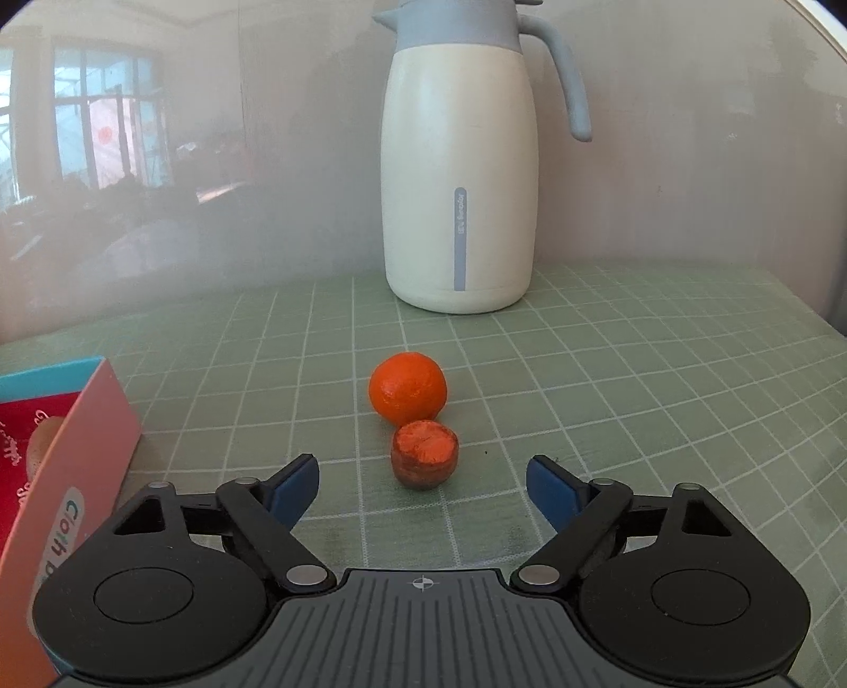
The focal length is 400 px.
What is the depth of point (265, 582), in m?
0.062
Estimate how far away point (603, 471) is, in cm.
17.7
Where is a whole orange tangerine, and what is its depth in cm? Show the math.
Position in the image: (407, 388)
Opposite edges: (369, 396), (445, 379)
Span in the image = √((445 - 369)² + (396 - 379)²) = 78 px
Actual span ≈ 3.9 cm
Distance = focal length · actual span / span in the image = 400 · 3.9 / 78 = 20.0 cm
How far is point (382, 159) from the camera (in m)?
0.276
